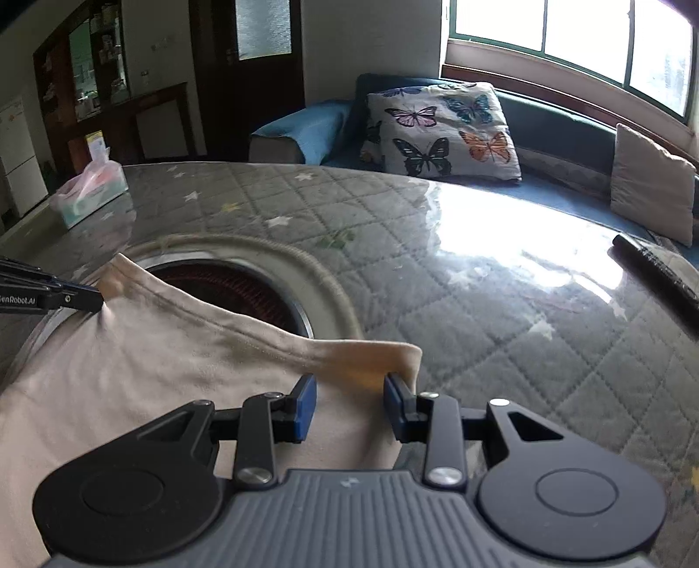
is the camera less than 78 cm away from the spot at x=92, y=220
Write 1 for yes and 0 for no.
1
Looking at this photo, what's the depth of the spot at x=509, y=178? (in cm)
116.3 cm
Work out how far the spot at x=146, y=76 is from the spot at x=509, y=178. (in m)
2.605 m
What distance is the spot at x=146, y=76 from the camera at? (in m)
1.679 m
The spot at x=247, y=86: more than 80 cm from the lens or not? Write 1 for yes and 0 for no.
1
